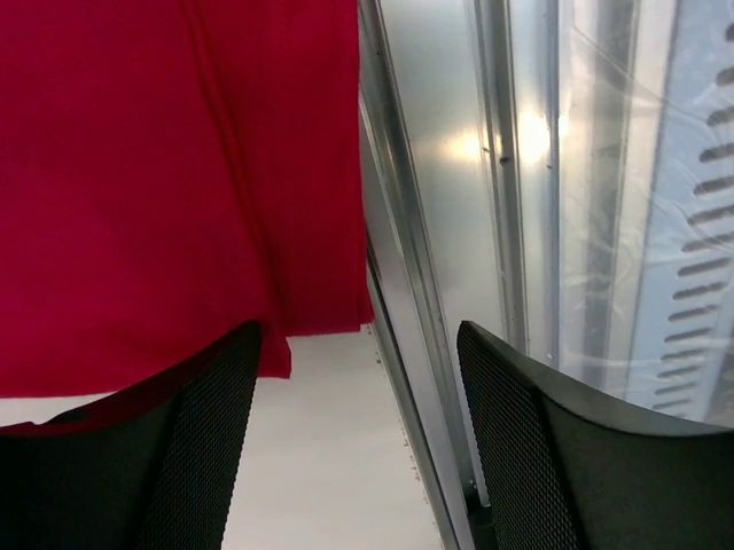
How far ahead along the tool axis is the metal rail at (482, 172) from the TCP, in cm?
2.7 centimetres.

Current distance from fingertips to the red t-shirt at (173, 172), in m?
0.073 metres.

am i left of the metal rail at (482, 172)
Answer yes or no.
Yes.

